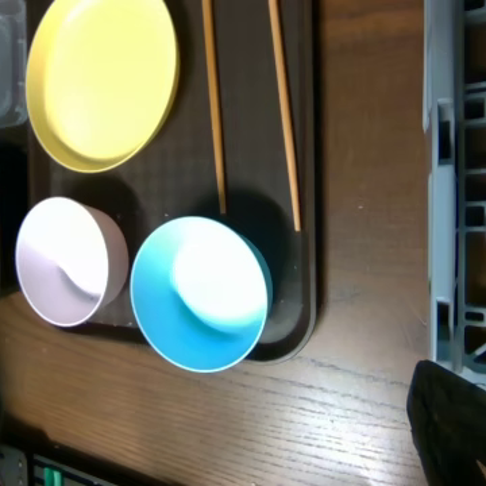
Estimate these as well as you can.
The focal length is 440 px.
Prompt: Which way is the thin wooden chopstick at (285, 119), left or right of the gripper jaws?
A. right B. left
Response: A

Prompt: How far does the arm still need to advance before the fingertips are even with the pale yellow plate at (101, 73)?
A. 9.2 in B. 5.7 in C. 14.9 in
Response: C

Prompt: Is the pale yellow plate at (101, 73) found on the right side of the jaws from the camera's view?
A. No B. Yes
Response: A

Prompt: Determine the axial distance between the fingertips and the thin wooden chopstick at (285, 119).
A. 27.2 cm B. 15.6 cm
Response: A

